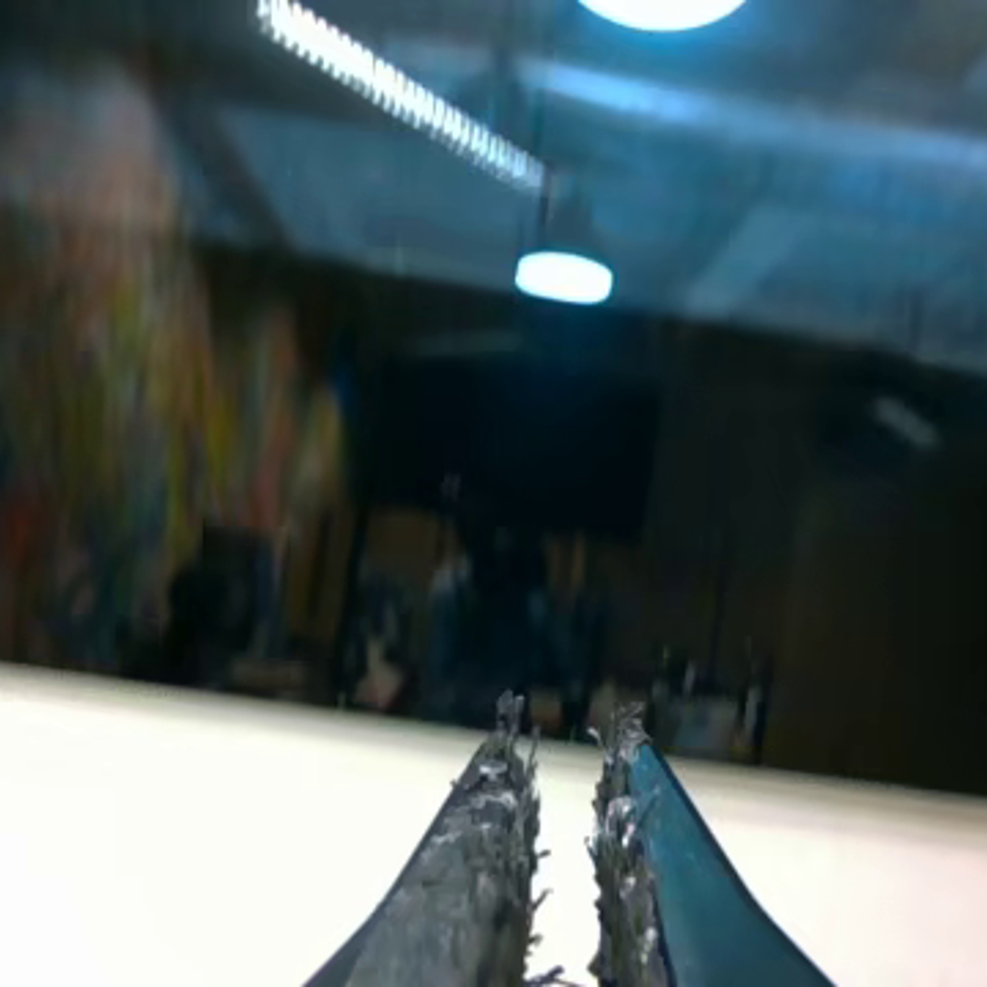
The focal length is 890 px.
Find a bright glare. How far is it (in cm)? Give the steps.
Pixel: (568, 278)
Endpoints: (519, 268), (614, 287)
Span in the image = √((614 - 519)² + (287 - 268)²) = 97 px
True span ≈ 10.4 cm
Depth = focal length · true span / span in the image = 890 · 10.4 / 97 = 95.4 cm
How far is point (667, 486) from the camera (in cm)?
93.0
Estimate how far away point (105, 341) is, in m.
0.94
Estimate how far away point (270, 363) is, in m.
0.94
